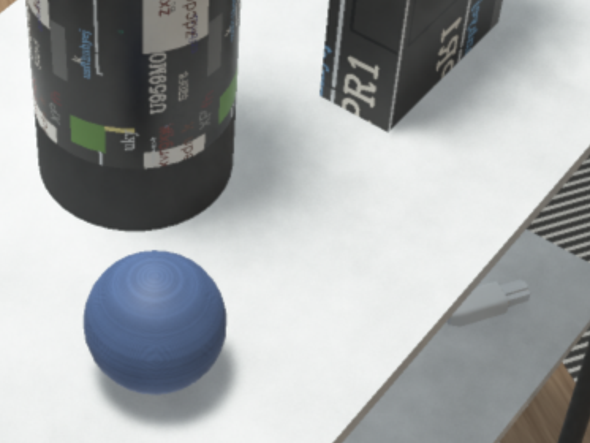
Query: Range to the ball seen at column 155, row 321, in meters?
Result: 0.643
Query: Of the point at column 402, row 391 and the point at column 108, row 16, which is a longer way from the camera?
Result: point at column 402, row 391
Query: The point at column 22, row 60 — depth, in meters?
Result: 0.806
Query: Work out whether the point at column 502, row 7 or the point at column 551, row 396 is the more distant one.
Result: point at column 551, row 396
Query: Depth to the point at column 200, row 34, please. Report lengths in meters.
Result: 0.666
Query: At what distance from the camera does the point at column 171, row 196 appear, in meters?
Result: 0.728
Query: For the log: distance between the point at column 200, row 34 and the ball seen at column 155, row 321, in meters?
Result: 0.115
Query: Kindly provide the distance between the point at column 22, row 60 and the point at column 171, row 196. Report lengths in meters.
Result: 0.127
